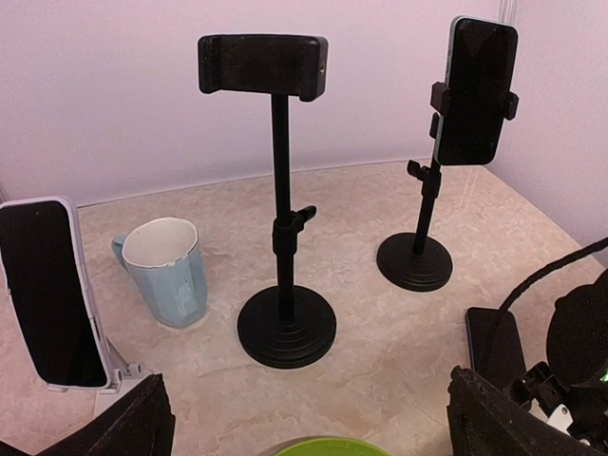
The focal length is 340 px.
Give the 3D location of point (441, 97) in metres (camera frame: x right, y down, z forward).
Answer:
(0.118, -0.114, 0.261)

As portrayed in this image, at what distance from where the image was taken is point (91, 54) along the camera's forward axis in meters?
0.449

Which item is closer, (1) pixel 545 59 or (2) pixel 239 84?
(2) pixel 239 84

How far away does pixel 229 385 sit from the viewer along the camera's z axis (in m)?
0.313

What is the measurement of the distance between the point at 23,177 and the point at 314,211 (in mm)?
636

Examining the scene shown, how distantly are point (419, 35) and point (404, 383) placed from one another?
2.155 feet

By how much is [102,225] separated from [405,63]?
681 millimetres

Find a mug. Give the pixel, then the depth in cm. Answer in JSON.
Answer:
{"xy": [166, 271], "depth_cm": 29.8}

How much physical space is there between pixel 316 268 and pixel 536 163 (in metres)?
0.615

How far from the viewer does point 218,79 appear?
0.614 feet

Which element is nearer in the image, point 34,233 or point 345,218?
point 34,233

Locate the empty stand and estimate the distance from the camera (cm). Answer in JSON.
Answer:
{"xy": [283, 190], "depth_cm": 26.3}

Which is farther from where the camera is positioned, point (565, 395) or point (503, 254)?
point (503, 254)

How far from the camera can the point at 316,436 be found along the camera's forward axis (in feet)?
0.891

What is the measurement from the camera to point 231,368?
329mm

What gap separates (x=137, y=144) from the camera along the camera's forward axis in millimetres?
575

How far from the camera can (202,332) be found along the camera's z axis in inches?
14.36

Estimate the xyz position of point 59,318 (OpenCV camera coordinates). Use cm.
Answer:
(-17.8, 6.5, 19.2)

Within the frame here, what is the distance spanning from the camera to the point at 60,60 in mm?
430
